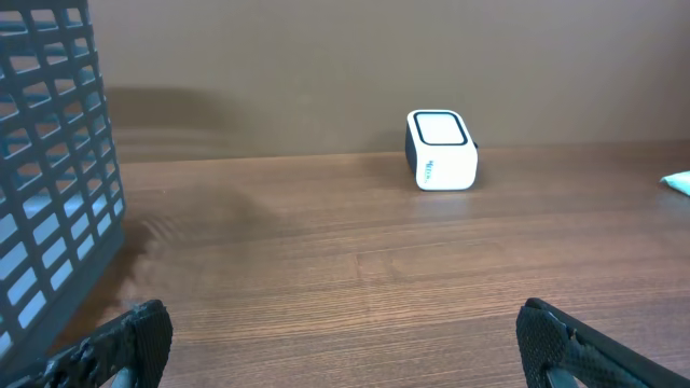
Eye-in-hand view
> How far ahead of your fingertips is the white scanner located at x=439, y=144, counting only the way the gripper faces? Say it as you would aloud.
Forty-one centimetres.
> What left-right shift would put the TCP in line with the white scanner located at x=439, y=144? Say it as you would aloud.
Thirteen centimetres to the right.
